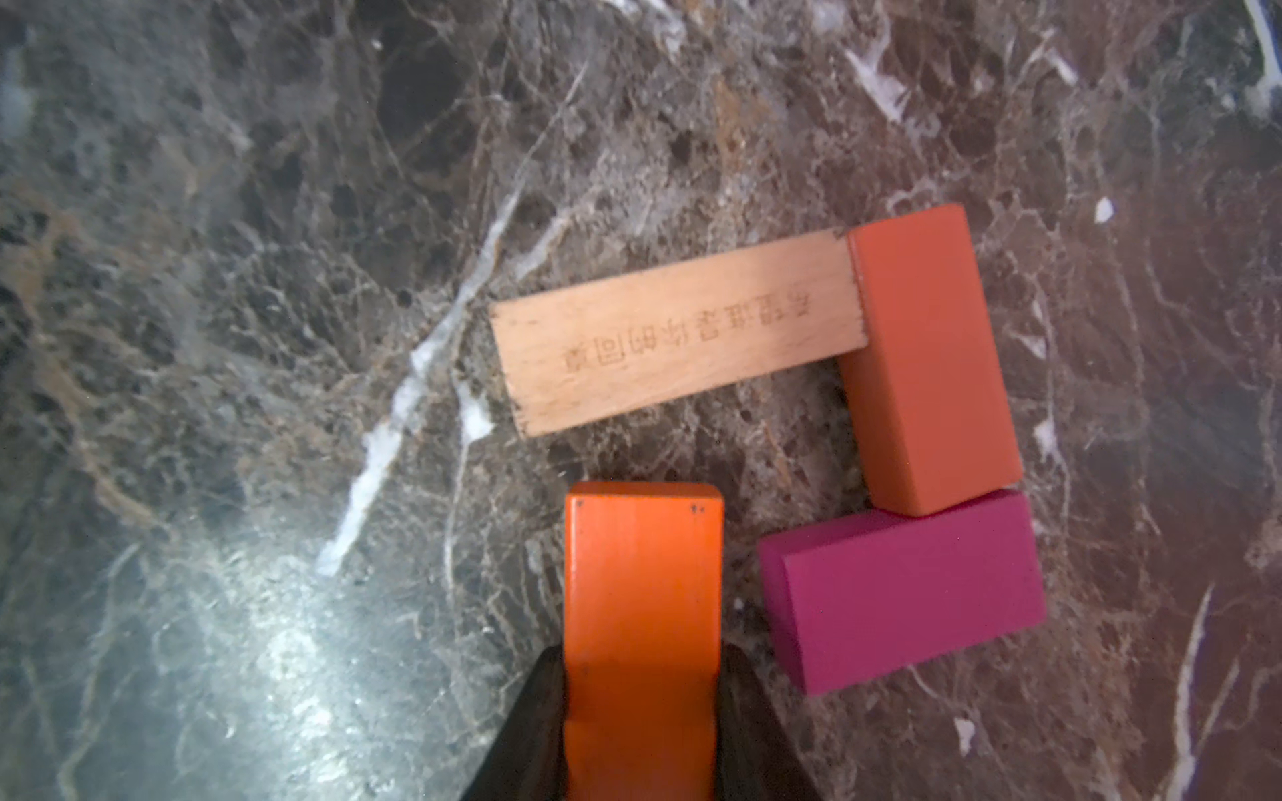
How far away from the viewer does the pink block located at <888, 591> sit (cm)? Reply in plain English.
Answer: Its depth is about 9.5 cm.
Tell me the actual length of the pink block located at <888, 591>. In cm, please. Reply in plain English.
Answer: My estimate is 6.2 cm.
